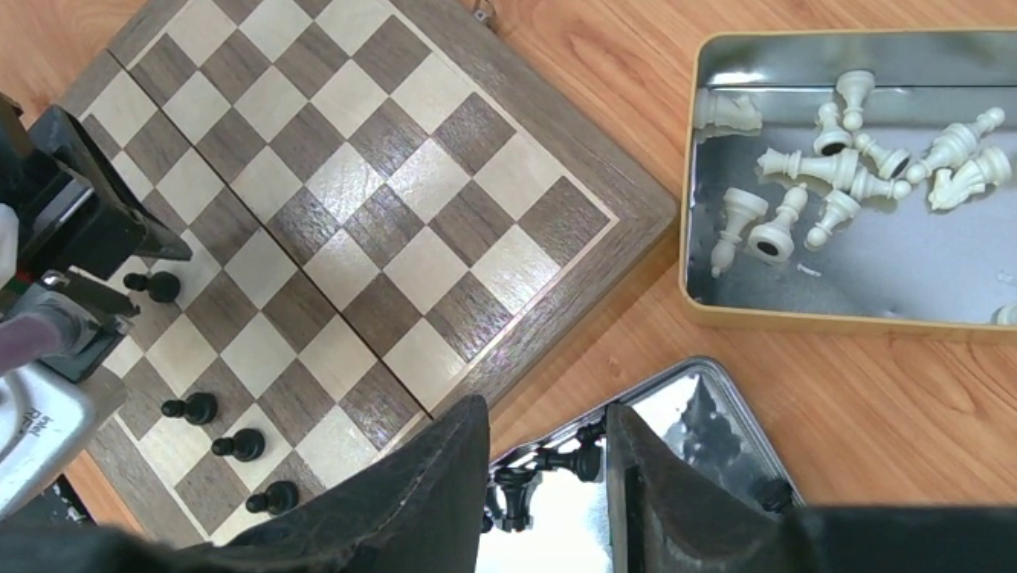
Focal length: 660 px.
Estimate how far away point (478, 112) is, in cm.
30.5
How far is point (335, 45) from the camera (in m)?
0.323
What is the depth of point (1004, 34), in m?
0.251
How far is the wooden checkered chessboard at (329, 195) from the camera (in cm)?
32.4
